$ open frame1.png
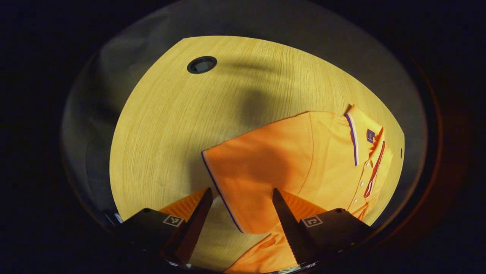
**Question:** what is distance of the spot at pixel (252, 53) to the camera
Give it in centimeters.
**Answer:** 18.8 centimeters

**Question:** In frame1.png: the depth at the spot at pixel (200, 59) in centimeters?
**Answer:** 18.0 centimeters

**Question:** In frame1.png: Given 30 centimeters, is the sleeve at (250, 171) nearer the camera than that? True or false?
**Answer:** true

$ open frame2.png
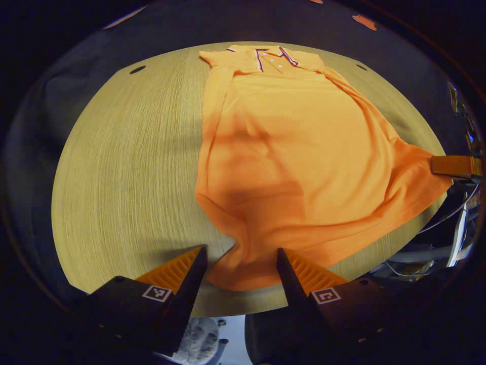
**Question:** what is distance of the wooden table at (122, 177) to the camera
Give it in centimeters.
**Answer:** 16.3 centimeters

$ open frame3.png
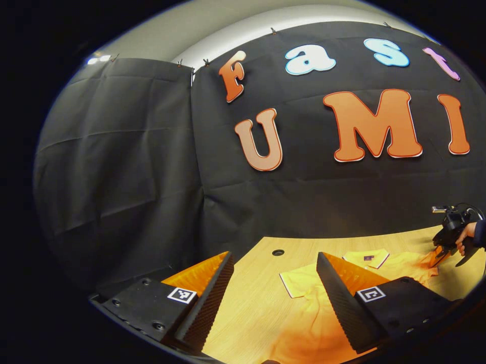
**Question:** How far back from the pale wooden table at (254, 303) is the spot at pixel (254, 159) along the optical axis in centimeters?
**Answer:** 37.6 centimeters

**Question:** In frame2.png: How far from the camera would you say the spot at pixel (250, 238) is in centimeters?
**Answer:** 14.2 centimeters

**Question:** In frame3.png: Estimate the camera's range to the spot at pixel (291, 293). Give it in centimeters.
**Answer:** 34.3 centimeters

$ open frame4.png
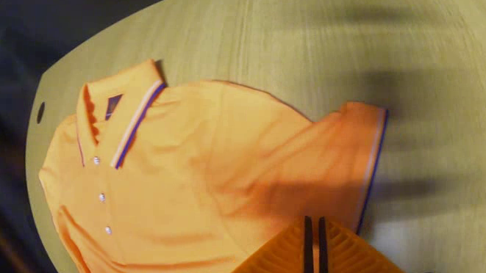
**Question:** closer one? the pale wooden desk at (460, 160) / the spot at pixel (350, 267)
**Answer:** the spot at pixel (350, 267)

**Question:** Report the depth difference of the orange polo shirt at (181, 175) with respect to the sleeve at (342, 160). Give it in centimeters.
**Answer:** 4.8 centimeters

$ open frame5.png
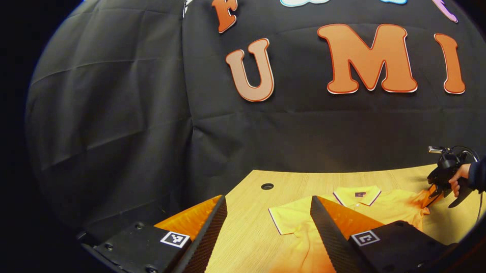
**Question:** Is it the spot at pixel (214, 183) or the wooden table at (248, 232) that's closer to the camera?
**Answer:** the wooden table at (248, 232)

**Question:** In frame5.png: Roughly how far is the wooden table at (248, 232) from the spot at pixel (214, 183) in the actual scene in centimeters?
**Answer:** 44.7 centimeters

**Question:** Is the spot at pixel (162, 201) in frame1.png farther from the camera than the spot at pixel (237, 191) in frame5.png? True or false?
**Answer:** false

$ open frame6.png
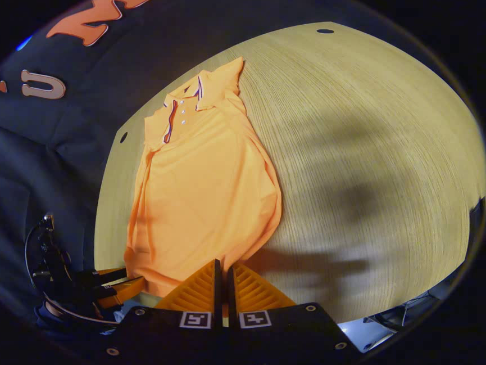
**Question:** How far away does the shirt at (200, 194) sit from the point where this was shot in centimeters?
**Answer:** 24.3 centimeters

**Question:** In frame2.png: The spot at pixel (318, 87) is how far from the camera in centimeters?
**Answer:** 22.7 centimeters

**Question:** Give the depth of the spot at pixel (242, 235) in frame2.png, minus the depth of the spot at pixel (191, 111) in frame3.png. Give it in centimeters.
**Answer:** -72.2 centimeters

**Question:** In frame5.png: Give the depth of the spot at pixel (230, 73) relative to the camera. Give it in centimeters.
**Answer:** 69.9 centimeters

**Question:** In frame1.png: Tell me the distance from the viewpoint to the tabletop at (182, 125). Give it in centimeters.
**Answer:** 15.5 centimeters

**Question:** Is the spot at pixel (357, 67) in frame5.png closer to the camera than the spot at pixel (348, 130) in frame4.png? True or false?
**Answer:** false

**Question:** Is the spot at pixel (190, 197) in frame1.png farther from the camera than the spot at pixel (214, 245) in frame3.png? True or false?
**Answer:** false

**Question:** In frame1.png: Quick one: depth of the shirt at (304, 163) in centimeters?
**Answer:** 14.7 centimeters

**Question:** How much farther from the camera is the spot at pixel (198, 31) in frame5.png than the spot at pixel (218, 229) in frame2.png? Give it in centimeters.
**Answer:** 54.7 centimeters

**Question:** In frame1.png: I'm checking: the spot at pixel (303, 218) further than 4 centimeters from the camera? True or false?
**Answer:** true

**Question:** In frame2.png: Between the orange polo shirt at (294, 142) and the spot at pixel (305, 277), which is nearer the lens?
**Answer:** the spot at pixel (305, 277)

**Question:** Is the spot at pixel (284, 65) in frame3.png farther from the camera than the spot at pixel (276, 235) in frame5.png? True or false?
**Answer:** true

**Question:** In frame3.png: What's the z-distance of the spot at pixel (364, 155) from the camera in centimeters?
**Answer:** 46.1 centimeters

